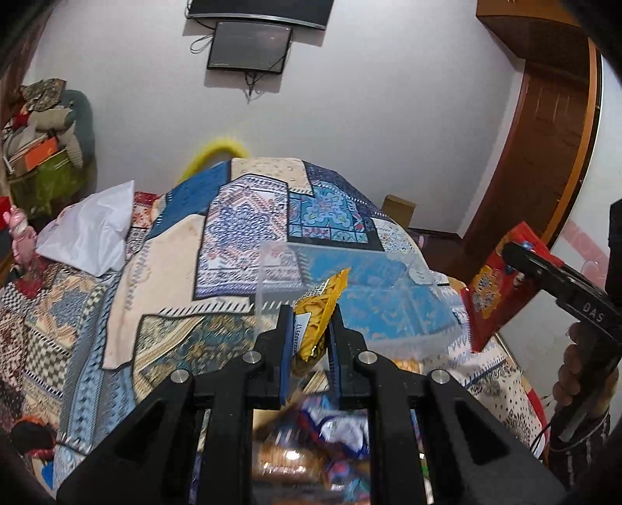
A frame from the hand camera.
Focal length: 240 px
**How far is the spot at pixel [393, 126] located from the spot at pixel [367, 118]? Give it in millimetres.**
They're about 191 millimetres apart.

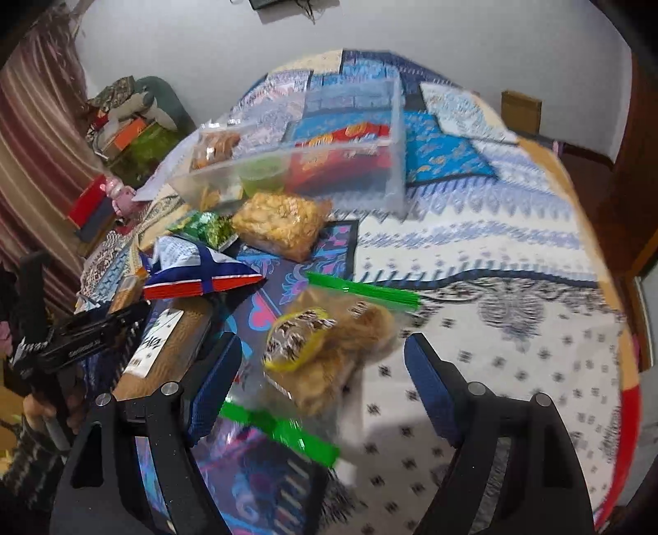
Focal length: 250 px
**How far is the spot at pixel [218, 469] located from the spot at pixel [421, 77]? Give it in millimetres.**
They're about 674 millimetres apart.

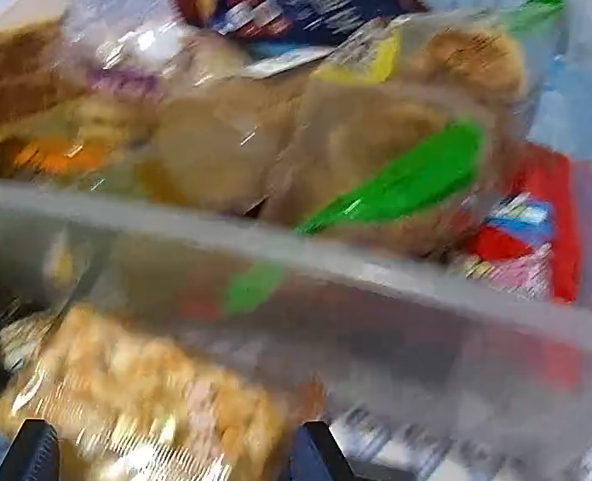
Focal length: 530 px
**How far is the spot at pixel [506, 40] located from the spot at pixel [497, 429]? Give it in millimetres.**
They're about 97 millimetres apart.

